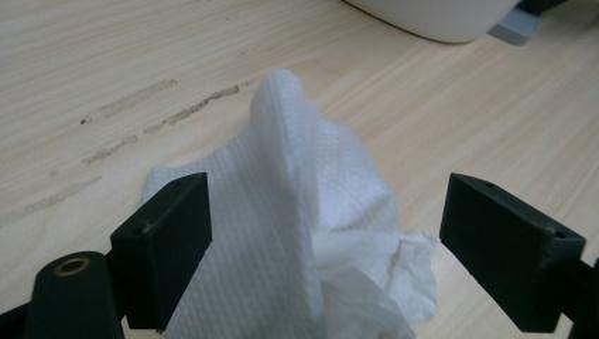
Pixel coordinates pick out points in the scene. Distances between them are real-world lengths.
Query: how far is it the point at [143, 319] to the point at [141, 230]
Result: about 0.8 inches
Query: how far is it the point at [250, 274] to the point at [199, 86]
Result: about 4.8 inches
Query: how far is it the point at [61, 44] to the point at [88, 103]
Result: about 1.9 inches
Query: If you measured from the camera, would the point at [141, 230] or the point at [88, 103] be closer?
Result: the point at [141, 230]
